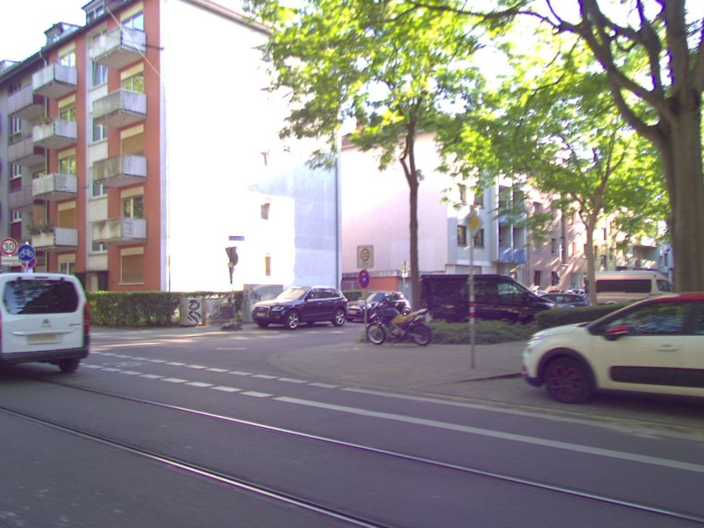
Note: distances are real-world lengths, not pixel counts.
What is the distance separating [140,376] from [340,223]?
1013 inches

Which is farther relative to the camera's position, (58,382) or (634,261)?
(634,261)

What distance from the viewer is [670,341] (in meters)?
7.52

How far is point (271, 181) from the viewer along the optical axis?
31709 mm

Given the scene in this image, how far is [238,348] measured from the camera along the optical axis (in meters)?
16.8

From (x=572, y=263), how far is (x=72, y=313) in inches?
2071

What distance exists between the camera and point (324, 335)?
74.7 feet

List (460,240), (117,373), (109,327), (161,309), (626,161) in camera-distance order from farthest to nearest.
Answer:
(460,240)
(626,161)
(161,309)
(117,373)
(109,327)

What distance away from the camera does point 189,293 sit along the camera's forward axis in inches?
965

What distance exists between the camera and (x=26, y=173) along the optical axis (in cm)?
3653

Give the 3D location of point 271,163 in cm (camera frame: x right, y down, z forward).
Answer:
(-424, -511, 3184)

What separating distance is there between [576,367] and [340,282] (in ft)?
91.2

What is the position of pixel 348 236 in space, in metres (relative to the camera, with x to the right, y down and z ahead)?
(-0.32, -1.94, 44.64)

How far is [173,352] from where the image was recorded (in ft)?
51.0

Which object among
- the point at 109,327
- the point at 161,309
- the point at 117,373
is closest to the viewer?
the point at 109,327

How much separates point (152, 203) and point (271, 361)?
51.1ft

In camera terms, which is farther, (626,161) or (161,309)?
(626,161)

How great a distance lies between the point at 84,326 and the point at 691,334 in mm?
8888

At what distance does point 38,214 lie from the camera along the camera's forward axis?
110 feet

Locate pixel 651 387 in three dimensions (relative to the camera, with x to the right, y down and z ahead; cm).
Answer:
(372, 150, 768)

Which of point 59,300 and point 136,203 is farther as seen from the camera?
point 136,203

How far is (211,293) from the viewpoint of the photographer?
93.1 ft

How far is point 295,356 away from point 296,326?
29.7 ft
